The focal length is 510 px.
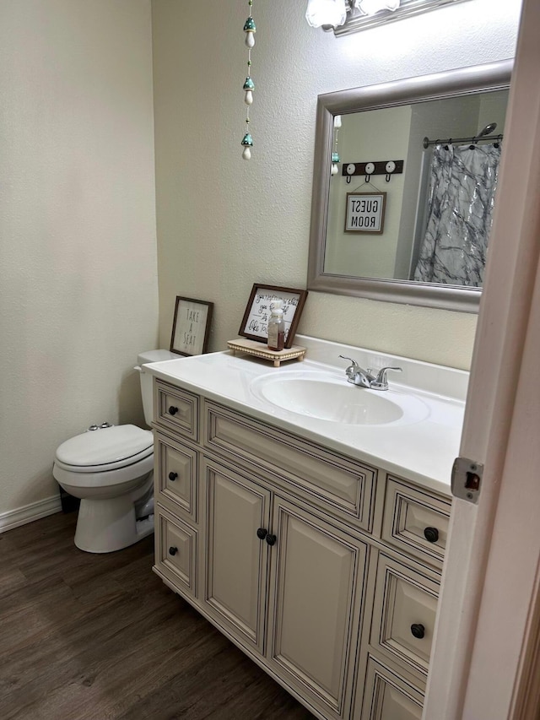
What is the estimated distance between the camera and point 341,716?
1275 millimetres

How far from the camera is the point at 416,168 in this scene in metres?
1.51

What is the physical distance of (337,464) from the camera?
1183 mm

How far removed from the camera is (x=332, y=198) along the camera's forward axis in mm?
1729

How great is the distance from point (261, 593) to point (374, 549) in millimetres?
466

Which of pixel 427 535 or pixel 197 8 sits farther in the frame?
pixel 197 8

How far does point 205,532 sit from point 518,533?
1.11m

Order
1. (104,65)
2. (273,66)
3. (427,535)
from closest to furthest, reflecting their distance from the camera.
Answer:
(427,535)
(273,66)
(104,65)

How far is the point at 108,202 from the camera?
229 cm

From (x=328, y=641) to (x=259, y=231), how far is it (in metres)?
1.42

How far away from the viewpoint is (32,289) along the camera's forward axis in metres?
2.14

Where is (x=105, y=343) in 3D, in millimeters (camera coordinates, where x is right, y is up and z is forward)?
(-785, 76, 2422)

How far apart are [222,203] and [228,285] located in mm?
342

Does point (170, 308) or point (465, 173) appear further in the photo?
point (170, 308)

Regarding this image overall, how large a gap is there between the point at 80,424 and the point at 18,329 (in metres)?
0.54

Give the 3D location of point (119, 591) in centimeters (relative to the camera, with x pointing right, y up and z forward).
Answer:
(-56, -86, 189)

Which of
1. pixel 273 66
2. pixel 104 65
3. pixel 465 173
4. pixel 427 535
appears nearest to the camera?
pixel 427 535

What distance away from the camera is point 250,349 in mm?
1840

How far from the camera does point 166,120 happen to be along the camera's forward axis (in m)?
2.32

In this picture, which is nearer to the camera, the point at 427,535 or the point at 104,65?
the point at 427,535

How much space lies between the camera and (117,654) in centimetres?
162

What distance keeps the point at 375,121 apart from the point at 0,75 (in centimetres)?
141

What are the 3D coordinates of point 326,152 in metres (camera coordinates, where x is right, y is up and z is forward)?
(0.19, 0.70, 1.72)
